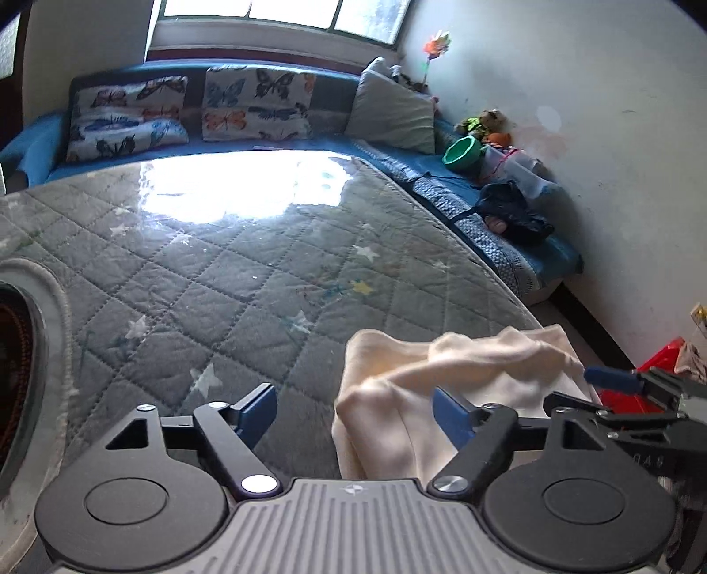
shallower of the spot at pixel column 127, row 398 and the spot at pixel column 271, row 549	the spot at pixel column 271, row 549
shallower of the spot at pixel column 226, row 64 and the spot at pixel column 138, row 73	the spot at pixel column 138, row 73
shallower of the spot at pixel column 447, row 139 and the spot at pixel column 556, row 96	the spot at pixel column 556, row 96
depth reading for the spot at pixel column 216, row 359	210 millimeters
